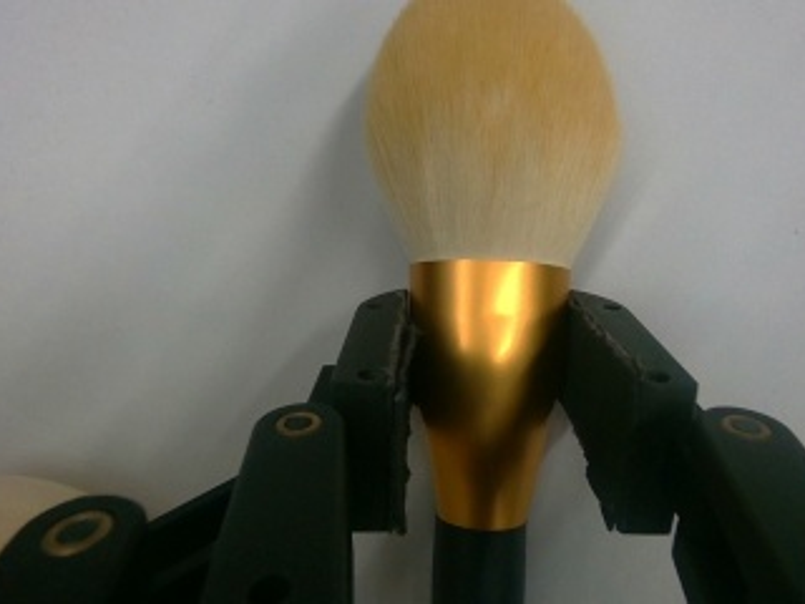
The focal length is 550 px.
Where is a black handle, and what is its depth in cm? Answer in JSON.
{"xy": [479, 557], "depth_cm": 8.9}
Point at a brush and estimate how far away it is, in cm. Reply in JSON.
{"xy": [489, 99], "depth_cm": 7.8}
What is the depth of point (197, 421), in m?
0.126
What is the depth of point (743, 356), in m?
0.113
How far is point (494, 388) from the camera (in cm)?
8.6
